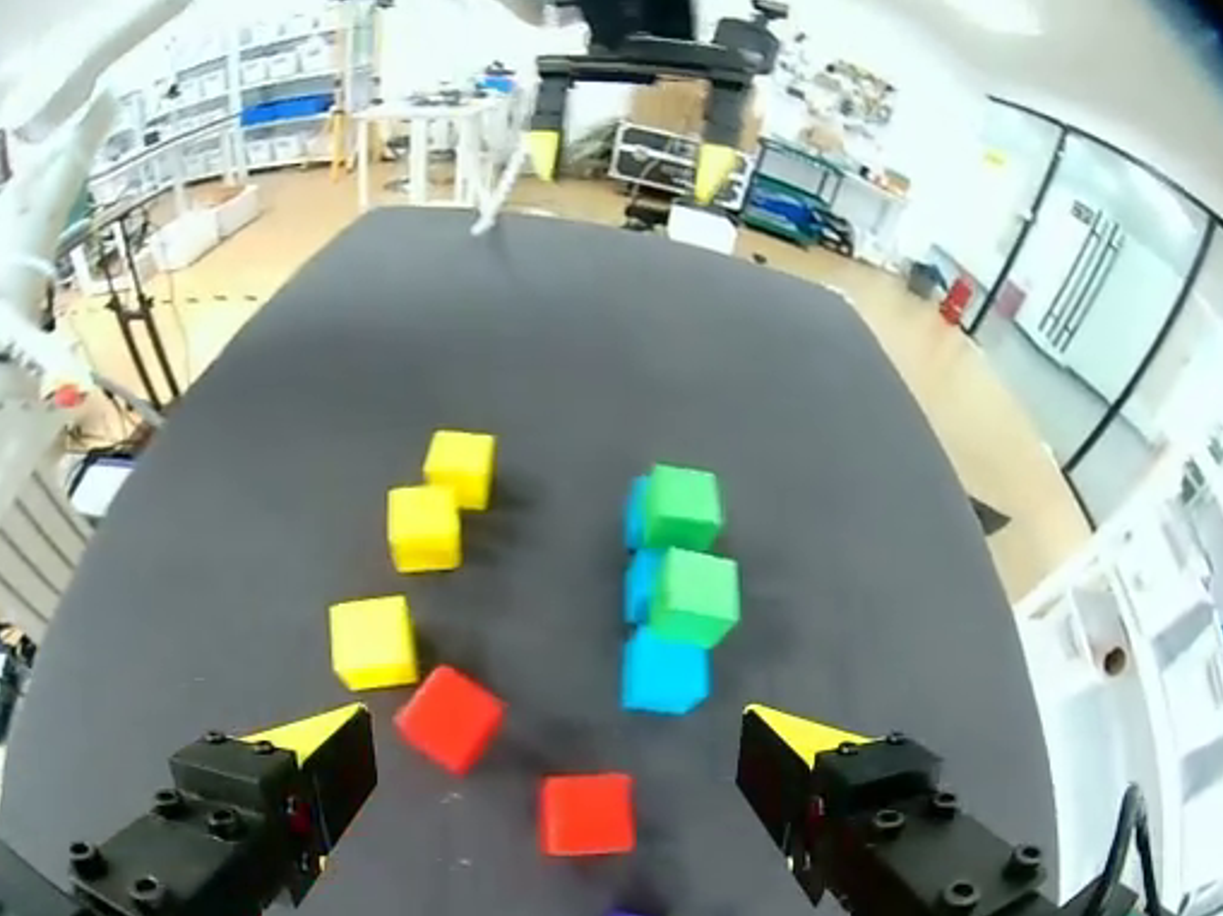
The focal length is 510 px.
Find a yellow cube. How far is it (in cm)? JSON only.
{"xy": [460, 458], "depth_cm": 25.6}
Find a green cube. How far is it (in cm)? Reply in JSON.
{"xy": [695, 607], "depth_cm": 19.1}
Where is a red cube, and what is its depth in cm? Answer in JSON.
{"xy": [450, 720], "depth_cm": 17.9}
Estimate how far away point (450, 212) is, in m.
0.545
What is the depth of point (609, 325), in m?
0.414
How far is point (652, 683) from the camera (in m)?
0.201
